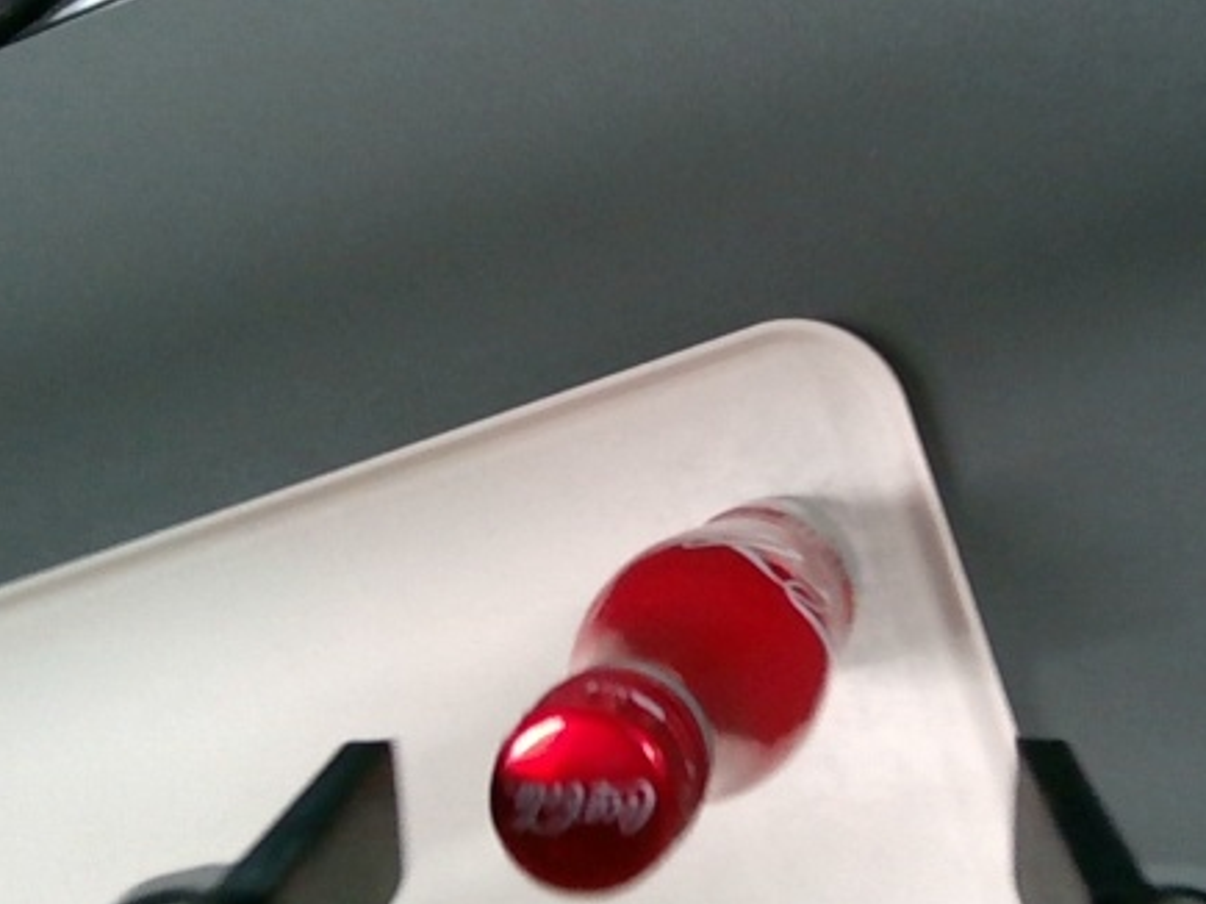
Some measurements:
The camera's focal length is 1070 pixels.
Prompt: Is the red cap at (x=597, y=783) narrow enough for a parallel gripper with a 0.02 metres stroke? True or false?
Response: false

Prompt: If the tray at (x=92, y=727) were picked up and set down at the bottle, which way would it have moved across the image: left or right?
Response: right

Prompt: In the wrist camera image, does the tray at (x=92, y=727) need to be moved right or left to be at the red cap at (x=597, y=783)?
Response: right

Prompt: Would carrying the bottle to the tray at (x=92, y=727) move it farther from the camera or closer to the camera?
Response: farther

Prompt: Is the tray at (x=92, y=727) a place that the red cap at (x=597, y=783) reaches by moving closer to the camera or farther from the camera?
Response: farther

